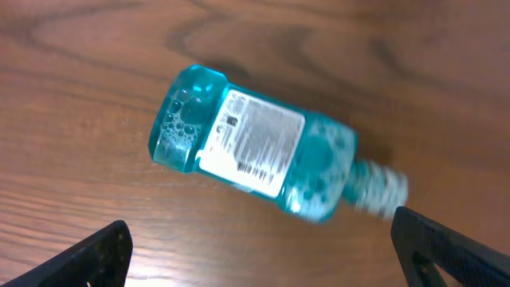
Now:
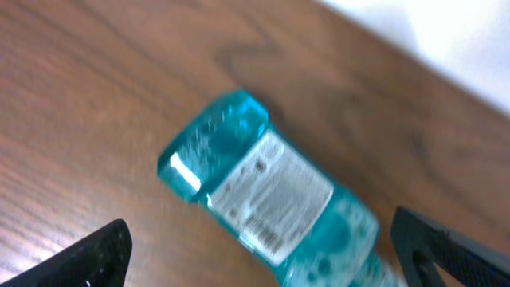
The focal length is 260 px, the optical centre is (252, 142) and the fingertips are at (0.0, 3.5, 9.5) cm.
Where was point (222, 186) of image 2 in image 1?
[206, 149]
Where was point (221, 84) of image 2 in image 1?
[183, 65]
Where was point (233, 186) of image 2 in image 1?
[215, 145]
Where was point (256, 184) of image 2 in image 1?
[233, 136]
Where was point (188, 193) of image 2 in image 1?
[181, 165]
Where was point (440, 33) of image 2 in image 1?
out of view
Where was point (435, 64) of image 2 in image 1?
out of view
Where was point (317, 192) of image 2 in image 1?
[289, 124]
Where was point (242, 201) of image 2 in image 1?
[227, 154]
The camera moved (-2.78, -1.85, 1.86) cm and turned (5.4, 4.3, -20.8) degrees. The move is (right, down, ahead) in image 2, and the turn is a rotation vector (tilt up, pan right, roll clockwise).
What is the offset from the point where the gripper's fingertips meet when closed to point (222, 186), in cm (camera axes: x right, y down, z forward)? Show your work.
Match in image 1: (206, 149)
Lens distortion: small
Corrected for the turn = (206, 149) rotated by (-5.4, -4.3, 20.8) degrees = (182, 153)
Shift in x = 182 - 222 = -40 px
Pixels from centre = 182 - 252 = -70 px
Depth = (focal length * move right - pixels from centre * move ahead) / shift = (260 * (-2.78) - (-70) * 1.86) / (-40) = (-722.8 - (-130.2)) / (-40) = -592.6 / (-40) = 14.8 cm
Right of the camera = (x - centre x) * depth / focal length = (222 - 252) * 14.8 / 260 = -1.7 cm
Down from the camera = (y - centre y) * depth / focal length = (186 - 142) * 14.8 / 260 = 2.5 cm
From the fingertips = (right, down, depth) - fingertips = (-1.7, 2.5, 14.8) - (0.0, 3.5, 9.5) = (-1.7, -1.0, 5.3) cm
If I closed now, would that point be between the fingertips? no
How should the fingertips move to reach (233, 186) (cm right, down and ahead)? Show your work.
Match in image 1: (215, 145)
Lens distortion: small
Corrected for the turn = (215, 145) rotated by (-5.4, -4.3, 20.8) degrees = (192, 152)
Shift in x = 192 - 233 = -41 px
Pixels from centre = 192 - 252 = -60 px
Depth = (focal length * move right - pixels from centre * move ahead) / shift = (260 * (-2.78) - (-60) * 1.86) / (-41) = (-722.8 - (-111.6)) / (-41) = -611.2 / (-41) = 14.9 cm
Right of the camera = (x - centre x) * depth / focal length = (233 - 252) * 14.9 / 260 = -1.1 cm
Down from the camera = (y - centre y) * depth / focal length = (186 - 142) * 14.9 / 260 = 2.5 cm
From the fingertips = (right, down, depth) - fingertips = (-1.1, 2.5, 14.9) - (0.0, 3.5, 9.5) = (-1.1, -1.0, 5.4) cm
If I closed now, would that point be between the fingertips? no
